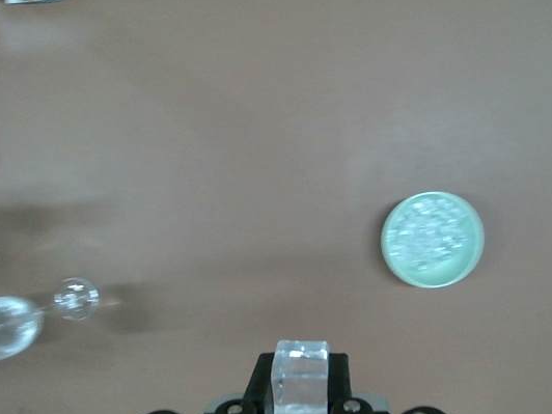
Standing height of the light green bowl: 4.5 cm
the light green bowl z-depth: 57.3 cm
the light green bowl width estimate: 14.3 cm
